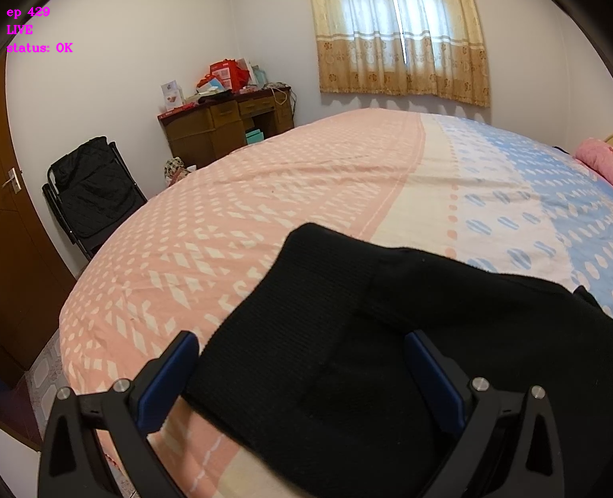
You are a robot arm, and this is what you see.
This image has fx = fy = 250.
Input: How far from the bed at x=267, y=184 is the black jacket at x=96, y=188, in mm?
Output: 1496
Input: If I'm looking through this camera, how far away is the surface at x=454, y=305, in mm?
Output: 102
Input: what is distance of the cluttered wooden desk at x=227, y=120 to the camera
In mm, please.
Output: 1495
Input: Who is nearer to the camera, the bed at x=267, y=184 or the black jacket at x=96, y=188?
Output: bed
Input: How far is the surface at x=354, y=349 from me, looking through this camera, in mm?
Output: 91
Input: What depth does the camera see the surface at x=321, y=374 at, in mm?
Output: 83
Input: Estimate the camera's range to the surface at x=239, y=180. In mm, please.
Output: 302
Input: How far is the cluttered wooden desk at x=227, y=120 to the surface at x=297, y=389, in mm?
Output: 1802
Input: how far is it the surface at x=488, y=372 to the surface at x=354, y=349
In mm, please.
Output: 68
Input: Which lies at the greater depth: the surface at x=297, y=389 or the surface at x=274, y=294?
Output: surface at x=274, y=294
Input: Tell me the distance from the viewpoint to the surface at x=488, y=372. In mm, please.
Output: 78
